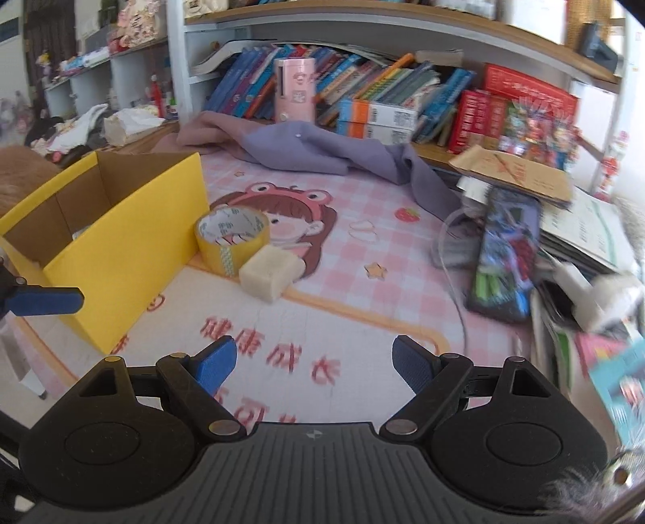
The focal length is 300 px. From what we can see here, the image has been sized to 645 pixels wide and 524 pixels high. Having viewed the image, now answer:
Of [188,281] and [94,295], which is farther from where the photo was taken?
[188,281]

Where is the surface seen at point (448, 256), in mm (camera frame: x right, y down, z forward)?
(167, -14, 341)

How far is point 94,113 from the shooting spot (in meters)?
0.671

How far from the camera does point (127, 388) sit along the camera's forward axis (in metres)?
0.062

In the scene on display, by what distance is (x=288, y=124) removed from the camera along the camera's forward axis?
512 millimetres

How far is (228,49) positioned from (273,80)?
0.139 meters

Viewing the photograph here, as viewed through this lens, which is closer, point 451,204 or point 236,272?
point 236,272

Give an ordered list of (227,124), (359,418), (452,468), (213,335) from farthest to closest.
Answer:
(227,124) > (213,335) > (359,418) > (452,468)

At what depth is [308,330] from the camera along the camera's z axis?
28.0 cm

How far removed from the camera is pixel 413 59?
482mm

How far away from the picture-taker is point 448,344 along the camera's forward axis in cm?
26.4

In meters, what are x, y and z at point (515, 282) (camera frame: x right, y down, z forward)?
(0.226, 0.016, 0.278)

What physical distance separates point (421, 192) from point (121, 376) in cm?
47.3

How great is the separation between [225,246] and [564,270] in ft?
1.217

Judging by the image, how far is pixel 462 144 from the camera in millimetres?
524

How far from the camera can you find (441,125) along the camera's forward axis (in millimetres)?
524

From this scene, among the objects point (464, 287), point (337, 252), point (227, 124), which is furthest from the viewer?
point (227, 124)

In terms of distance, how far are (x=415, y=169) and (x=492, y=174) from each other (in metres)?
0.139

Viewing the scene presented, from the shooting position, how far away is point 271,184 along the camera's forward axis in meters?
0.494

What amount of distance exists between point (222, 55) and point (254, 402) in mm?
715

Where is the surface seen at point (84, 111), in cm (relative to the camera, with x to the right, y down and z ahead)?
(-103.0, -71.0, 93.2)

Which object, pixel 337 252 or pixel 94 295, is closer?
pixel 94 295

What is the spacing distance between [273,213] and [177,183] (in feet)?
0.533
